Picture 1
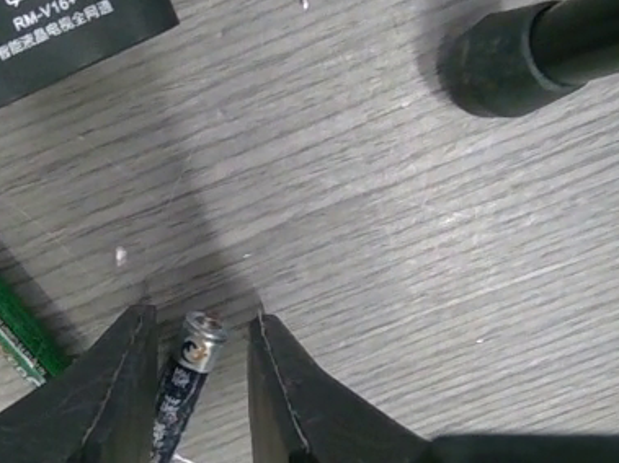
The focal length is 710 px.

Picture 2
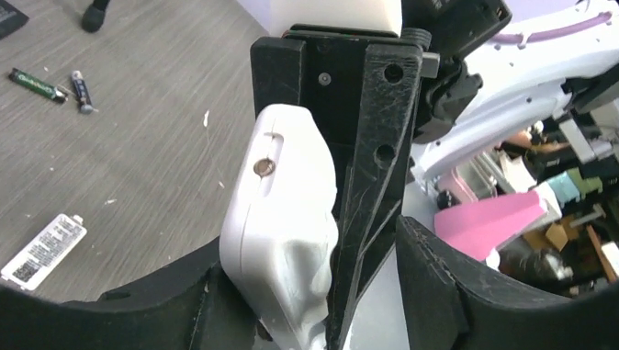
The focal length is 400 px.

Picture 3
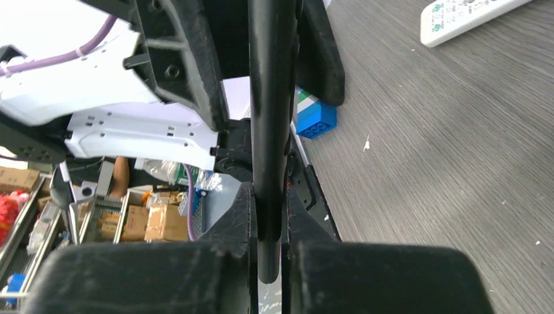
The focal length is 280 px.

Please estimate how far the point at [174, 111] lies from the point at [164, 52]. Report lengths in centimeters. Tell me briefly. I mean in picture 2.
Around 9cm.
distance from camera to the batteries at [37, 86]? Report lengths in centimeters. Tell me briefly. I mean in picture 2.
About 35cm from the camera.
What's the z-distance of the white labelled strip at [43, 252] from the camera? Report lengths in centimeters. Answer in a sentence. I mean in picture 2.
The camera is 30cm from the white labelled strip at [43, 252].
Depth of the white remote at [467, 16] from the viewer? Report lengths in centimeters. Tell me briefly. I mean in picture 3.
Close to 27cm.
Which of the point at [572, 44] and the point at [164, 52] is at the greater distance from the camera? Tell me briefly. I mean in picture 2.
Probably the point at [164, 52].
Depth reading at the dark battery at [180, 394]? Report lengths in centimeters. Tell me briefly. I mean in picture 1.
Roughly 14cm.
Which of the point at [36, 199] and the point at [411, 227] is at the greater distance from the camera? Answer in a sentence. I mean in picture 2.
The point at [36, 199] is further away.
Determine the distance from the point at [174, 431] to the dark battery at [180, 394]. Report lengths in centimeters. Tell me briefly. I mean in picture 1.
1cm
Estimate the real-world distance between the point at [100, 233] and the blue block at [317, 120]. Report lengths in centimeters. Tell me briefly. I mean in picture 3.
Best guess: 422cm.
